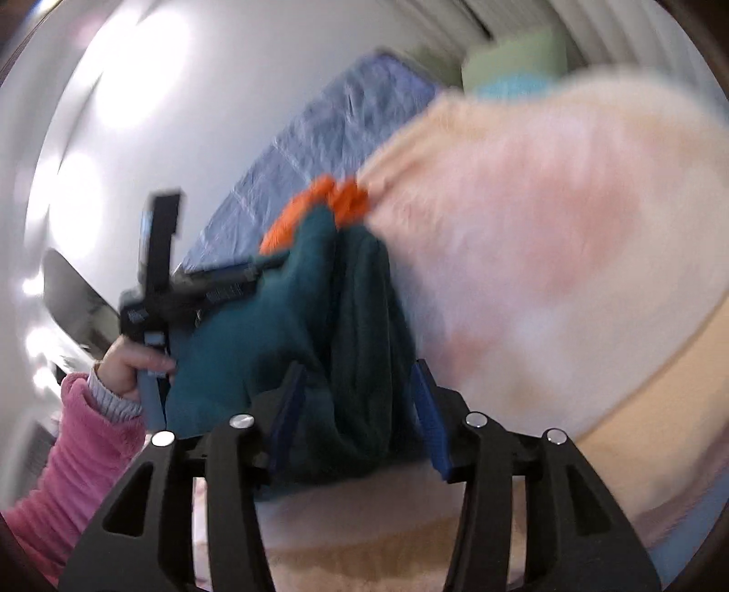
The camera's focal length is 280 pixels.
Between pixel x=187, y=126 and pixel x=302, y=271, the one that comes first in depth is pixel x=302, y=271.
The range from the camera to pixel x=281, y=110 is 1.156 m.
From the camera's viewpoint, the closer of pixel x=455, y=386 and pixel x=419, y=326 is pixel x=455, y=386.
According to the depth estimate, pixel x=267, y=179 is 1.172 m from the camera.
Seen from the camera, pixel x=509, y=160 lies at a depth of 0.218 m.
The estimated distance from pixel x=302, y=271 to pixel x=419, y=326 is 0.097 m.
